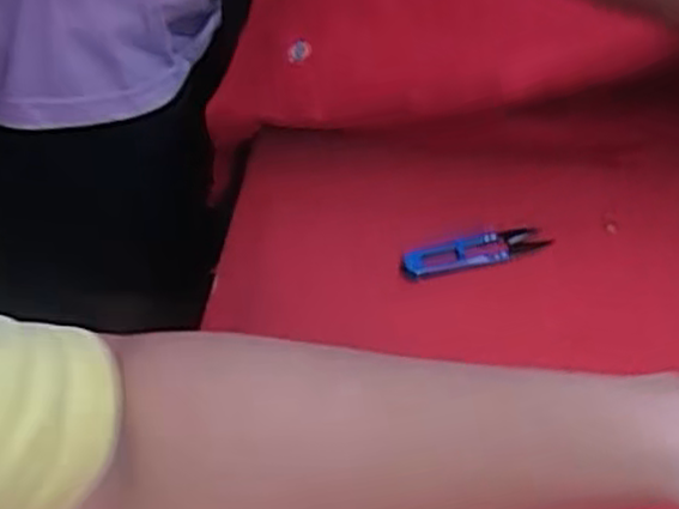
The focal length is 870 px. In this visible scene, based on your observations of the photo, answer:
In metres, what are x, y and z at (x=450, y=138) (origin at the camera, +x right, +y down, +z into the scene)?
(0.078, -0.079, 0.602)

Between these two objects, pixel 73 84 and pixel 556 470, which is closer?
pixel 556 470

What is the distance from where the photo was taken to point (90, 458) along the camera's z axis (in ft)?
0.91

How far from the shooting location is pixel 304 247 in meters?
0.67

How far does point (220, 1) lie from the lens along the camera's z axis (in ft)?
2.59

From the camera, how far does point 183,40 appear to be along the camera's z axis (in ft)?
2.62

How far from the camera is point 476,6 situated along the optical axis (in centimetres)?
56.4

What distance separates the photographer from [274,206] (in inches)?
25.81

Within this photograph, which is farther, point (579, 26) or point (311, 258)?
point (311, 258)

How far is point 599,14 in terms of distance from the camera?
545 mm

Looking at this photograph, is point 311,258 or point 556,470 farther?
point 311,258

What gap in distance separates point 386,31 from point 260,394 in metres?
0.38

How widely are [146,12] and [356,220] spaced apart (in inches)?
8.88

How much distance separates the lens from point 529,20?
0.56 meters

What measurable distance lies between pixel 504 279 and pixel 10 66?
384mm

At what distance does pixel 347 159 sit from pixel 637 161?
0.20m

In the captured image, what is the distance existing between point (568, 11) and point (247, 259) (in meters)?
0.30

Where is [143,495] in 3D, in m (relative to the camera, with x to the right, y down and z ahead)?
(-0.064, 0.080, 0.294)

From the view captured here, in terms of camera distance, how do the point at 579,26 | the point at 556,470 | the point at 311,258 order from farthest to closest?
1. the point at 311,258
2. the point at 579,26
3. the point at 556,470

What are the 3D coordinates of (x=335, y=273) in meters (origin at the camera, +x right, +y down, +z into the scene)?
(-0.001, 0.015, 0.674)

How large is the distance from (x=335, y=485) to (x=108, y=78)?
50.1 cm

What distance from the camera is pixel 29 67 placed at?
654mm

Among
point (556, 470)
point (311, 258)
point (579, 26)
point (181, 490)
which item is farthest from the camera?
point (311, 258)
